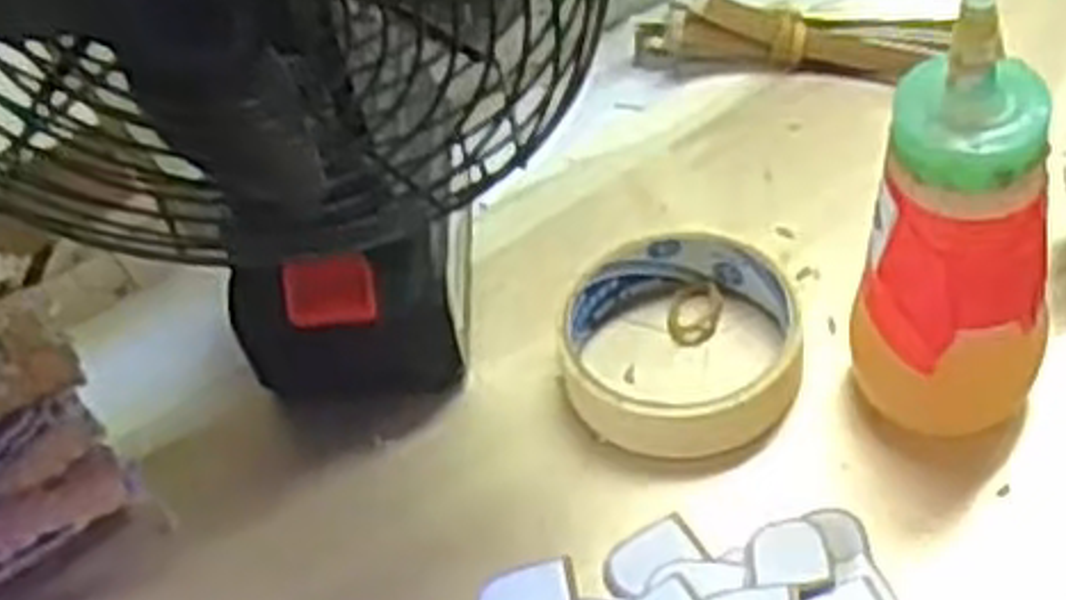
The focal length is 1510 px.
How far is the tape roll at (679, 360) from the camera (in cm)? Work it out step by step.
Opposite edges: (557, 345), (803, 345)
Physical span ~ 8.8 cm
Span in pixels = 803 - 557 = 246 px
Distance = focal length * physical span / span in pixels = 1510 * 8.8 / 246 = 54.0 cm
